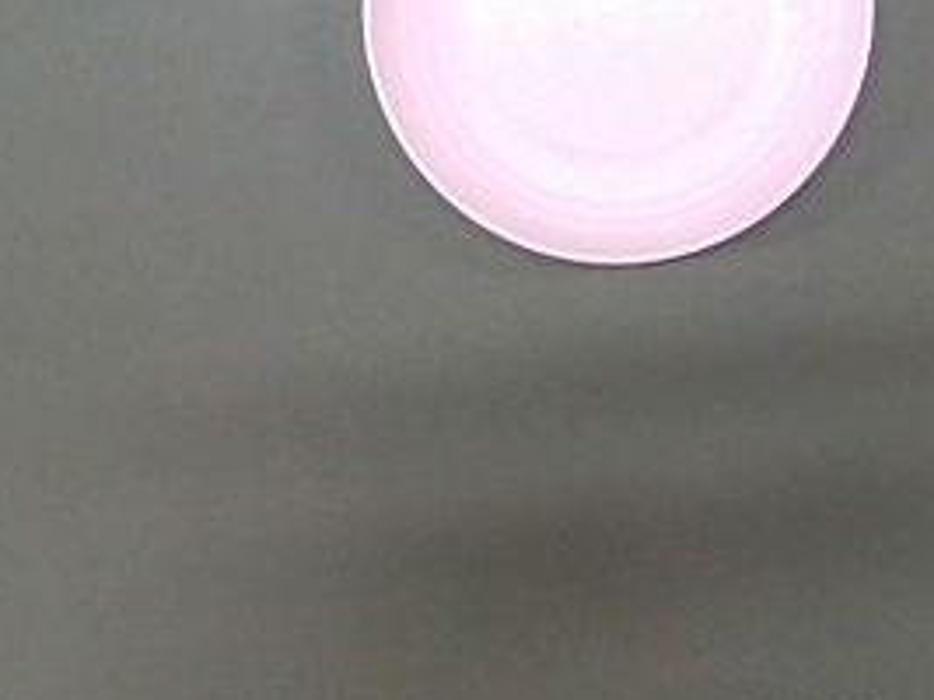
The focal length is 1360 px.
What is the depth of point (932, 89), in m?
0.538
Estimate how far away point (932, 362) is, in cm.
55.0
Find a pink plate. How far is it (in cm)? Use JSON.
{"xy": [620, 5], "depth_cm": 53.8}
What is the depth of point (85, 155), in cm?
57.4
